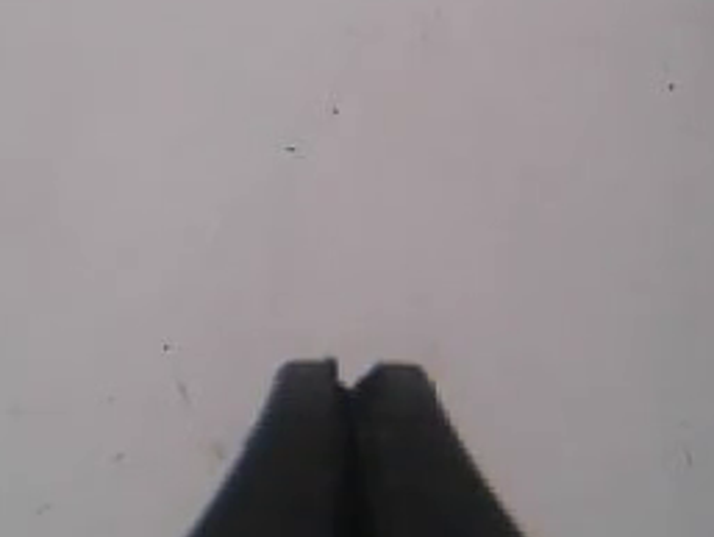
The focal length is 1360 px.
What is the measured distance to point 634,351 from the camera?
0.275m

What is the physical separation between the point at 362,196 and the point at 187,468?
76 mm

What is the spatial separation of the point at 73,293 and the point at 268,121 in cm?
6.5

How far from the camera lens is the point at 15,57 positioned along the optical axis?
1.204 ft

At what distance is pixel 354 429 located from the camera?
0.104 meters

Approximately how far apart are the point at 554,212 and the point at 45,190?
0.123 meters

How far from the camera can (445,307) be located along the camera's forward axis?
0.950ft

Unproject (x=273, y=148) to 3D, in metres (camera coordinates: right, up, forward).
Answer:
(-0.020, 0.029, 0.329)

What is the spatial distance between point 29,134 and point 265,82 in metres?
0.061

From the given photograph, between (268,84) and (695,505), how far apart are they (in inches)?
5.97

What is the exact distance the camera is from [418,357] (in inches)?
11.09

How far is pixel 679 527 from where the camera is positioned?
0.817ft

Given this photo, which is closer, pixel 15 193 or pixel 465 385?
pixel 465 385

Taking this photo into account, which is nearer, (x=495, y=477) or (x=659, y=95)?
(x=495, y=477)

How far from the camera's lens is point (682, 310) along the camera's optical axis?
0.280 meters

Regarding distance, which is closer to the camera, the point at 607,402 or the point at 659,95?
the point at 607,402

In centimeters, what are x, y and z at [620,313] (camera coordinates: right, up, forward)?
(5.3, -0.9, 28.2)

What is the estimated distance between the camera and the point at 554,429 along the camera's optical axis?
0.265 meters

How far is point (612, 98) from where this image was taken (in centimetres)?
32.2

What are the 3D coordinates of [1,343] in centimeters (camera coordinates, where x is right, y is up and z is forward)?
(-7.8, -1.6, 30.2)

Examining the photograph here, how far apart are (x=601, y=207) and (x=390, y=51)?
76 mm
